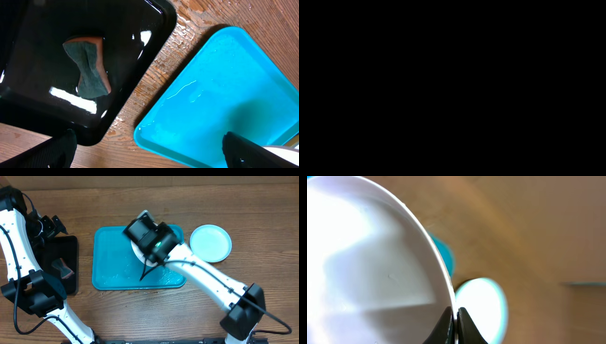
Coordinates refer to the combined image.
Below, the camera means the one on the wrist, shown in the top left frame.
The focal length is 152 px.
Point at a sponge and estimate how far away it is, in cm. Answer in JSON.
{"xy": [87, 67], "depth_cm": 21.7}
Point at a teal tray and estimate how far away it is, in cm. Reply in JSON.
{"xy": [224, 93], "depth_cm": 32.4}
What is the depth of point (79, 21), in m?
0.22
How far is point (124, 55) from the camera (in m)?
0.25
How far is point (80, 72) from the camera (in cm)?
21.9
